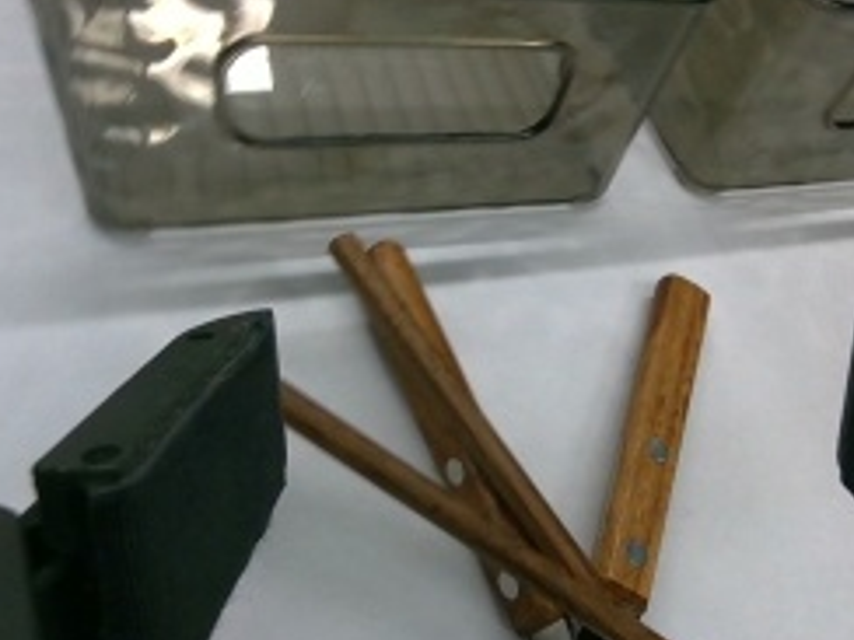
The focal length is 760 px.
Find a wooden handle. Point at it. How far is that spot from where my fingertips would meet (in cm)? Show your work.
Where the fingertips would meet: at (568, 348), depth ~ 11.4 cm
Wooden handle: at (631, 536), depth ~ 16.5 cm
Ahead = object depth - fingertip depth = 16.5 - 11.4 = 5.1 cm
Right of the fingertips ~ 1.8 cm
Down from the fingertips ~ 4.5 cm
Distance = sqrt(ahead**2 + right**2 + down**2) = sqrt(5.1**2 + 1.8**2 + 4.5**2) = 7.0 cm
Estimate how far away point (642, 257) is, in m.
0.237
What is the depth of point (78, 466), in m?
0.063
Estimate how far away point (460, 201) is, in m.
0.221
